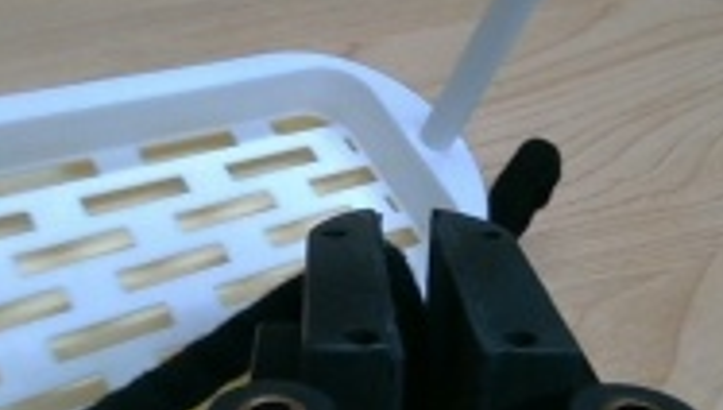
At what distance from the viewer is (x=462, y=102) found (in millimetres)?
171

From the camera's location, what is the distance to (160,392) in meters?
0.124

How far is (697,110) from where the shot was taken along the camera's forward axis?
27.5cm

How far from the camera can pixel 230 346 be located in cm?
13.8

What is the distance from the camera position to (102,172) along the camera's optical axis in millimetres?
163

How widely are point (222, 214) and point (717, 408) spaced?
12.4 cm

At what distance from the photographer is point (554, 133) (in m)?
0.242

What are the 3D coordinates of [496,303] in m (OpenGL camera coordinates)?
(0.013, -0.010, -0.085)

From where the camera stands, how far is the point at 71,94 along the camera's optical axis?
0.514ft

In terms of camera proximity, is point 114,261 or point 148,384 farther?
point 114,261

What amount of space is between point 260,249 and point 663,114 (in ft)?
0.515

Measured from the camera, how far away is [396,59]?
0.782 ft

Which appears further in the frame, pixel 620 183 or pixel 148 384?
pixel 620 183

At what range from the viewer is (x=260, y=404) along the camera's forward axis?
0.071m

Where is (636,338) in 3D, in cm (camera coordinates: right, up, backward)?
(6.5, -3.2, -20.2)

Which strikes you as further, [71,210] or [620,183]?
[620,183]

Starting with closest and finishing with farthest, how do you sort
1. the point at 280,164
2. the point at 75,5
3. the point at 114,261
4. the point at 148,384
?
the point at 148,384 → the point at 114,261 → the point at 280,164 → the point at 75,5

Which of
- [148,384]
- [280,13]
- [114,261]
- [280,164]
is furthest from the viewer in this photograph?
[280,13]

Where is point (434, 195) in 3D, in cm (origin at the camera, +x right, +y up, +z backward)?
(1.5, 0.2, -17.8)

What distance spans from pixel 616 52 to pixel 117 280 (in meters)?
0.192

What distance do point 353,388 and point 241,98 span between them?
4.41 inches

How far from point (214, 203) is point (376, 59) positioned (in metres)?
0.085

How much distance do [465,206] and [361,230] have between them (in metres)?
0.073
